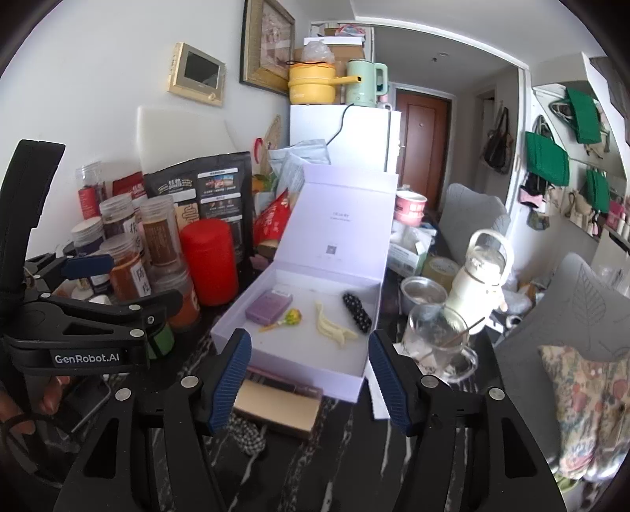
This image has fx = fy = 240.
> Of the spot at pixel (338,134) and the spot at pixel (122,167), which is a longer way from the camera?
I think the spot at pixel (338,134).
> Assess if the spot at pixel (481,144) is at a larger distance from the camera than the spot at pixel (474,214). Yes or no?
Yes.
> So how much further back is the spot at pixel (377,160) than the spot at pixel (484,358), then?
668 mm, approximately.
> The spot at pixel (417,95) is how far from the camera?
Around 2797 mm.
